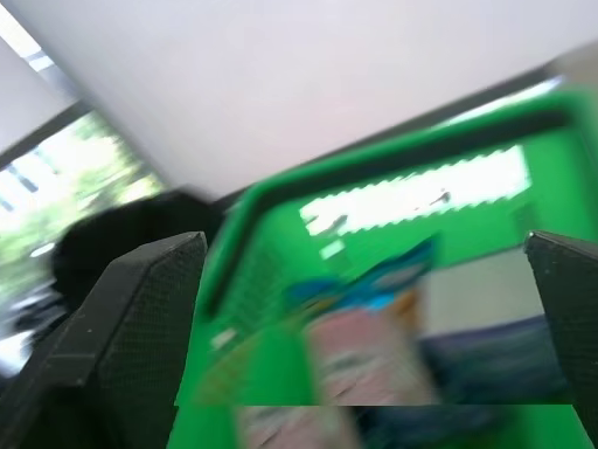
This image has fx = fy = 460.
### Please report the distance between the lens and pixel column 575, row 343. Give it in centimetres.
About 8.2 cm

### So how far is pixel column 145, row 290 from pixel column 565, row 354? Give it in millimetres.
About 79 mm

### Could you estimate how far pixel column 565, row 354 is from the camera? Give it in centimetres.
About 8.8 cm

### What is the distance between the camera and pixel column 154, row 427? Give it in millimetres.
About 75 mm

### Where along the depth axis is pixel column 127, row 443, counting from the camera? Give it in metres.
About 0.067 m

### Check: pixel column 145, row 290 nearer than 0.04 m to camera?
Nope

